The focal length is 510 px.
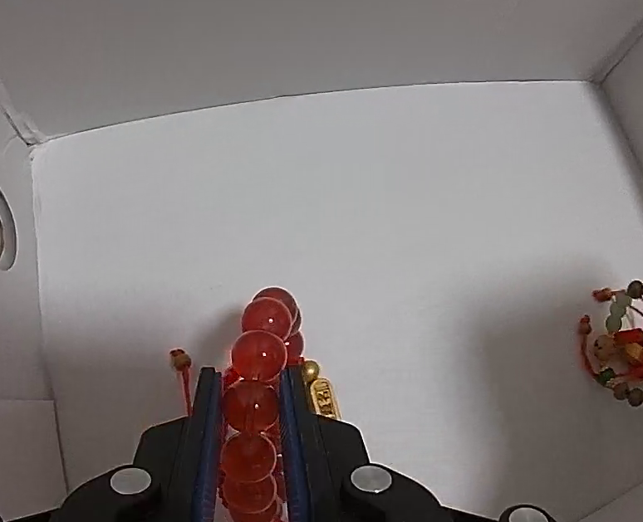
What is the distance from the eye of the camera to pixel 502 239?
0.744ft

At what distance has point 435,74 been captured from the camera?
0.788ft

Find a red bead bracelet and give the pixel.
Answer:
(257, 384)

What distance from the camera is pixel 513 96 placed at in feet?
0.841

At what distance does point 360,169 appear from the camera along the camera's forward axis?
0.224m

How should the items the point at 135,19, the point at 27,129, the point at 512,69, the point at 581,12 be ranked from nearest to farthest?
the point at 135,19
the point at 27,129
the point at 581,12
the point at 512,69

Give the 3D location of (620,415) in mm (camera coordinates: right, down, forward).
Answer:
(149, 73, 211)

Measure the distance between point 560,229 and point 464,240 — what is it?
0.057m

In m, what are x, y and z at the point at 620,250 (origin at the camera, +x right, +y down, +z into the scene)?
(0.161, -0.006, 0.240)

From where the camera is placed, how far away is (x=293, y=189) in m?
0.215

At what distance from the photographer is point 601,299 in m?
0.226

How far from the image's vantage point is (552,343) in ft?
0.707

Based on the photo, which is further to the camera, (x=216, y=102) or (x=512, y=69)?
(x=512, y=69)

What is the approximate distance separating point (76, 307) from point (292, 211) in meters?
0.096

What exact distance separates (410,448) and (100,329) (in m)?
0.130

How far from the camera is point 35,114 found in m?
0.181

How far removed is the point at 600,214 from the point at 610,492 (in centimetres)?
14.0

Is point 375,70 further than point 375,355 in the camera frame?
Yes
